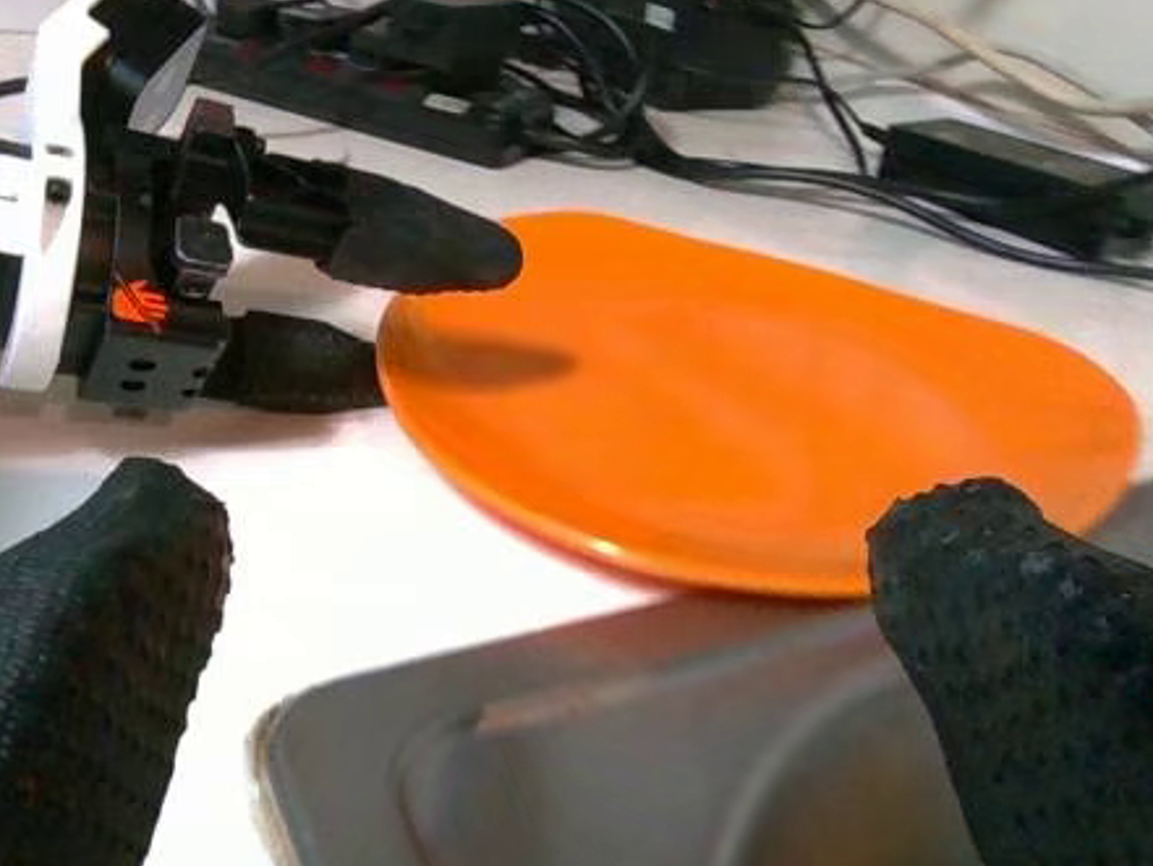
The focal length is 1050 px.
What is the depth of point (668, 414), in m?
0.309
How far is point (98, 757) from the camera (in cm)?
7.1
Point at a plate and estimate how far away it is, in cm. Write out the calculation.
Location: (688, 409)
Endpoints: (383, 330), (1099, 519)
Span in pixels = √((1099 − 383)² + (519 − 330)²) = 741 px
Actual span ≈ 20.0 cm
Distance = focal length × actual span ÷ span in pixels = 1050 × 20.0 ÷ 741 = 28.3 cm
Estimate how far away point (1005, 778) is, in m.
0.080
